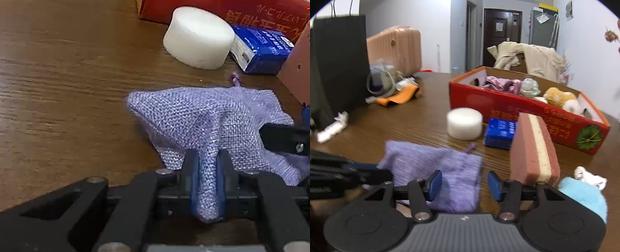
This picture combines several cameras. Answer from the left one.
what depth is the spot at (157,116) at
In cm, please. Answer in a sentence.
From the viewpoint of this photo, the spot at (157,116) is 16.6 cm away.
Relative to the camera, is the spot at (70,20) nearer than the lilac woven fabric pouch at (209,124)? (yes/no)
no
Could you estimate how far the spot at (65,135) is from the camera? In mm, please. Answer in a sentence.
Relative to the camera, the spot at (65,135) sits at a depth of 177 mm.
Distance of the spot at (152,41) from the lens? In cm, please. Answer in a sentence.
The spot at (152,41) lies at roughly 27.6 cm from the camera.
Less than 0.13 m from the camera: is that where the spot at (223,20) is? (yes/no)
no
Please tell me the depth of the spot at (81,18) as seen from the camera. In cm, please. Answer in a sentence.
From the lens, the spot at (81,18) is about 26.9 cm away.
